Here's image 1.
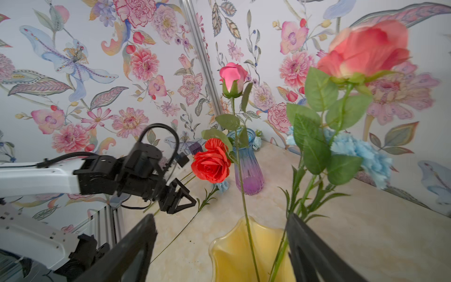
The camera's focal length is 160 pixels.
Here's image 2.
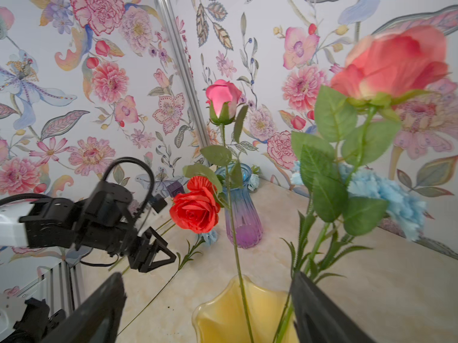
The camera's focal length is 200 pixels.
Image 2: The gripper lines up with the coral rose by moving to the right.
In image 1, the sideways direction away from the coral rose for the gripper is left.
